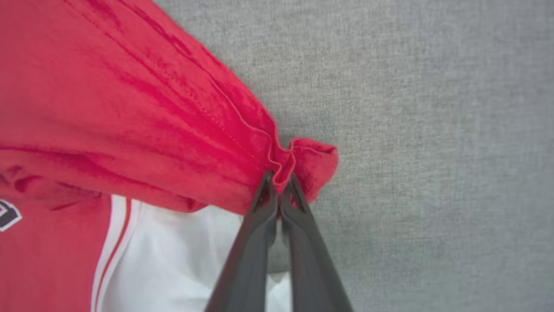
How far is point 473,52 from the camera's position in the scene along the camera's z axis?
0.108 metres

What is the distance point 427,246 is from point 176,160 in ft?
0.455

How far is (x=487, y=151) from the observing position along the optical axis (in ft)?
0.379

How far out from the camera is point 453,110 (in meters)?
0.112

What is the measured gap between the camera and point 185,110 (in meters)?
0.106

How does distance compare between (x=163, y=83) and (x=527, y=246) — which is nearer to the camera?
(x=163, y=83)

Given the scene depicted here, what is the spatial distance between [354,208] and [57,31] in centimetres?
16.9

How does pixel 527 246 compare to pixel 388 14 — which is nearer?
pixel 388 14

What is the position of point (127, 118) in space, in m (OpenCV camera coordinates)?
(-0.070, -0.017, 0.106)

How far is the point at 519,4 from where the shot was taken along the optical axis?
105 mm

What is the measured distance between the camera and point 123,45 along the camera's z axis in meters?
0.103

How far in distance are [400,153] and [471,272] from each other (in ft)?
0.281

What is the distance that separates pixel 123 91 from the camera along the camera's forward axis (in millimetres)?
105

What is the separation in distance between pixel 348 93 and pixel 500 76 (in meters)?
0.074

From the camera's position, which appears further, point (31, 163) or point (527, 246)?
point (527, 246)

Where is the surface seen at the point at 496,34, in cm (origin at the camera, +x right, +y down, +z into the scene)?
(10.2, -5.7, 10.7)

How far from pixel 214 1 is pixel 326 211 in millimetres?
115

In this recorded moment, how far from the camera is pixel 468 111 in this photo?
0.112m

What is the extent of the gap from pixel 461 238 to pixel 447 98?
75mm

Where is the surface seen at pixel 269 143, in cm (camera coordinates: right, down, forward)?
(-0.4, -0.6, 10.8)

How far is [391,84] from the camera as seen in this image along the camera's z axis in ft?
0.360
